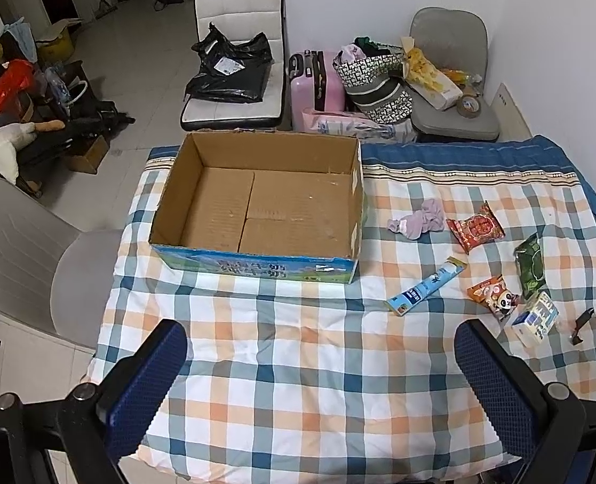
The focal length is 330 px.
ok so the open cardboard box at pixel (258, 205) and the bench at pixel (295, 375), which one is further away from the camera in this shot the open cardboard box
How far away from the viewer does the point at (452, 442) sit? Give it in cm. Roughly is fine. 42 cm
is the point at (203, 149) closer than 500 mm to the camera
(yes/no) no
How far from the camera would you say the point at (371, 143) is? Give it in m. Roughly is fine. 0.72 m
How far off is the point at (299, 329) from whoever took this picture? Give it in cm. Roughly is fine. 52 cm
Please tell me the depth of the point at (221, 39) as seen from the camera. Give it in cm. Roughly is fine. 121 cm
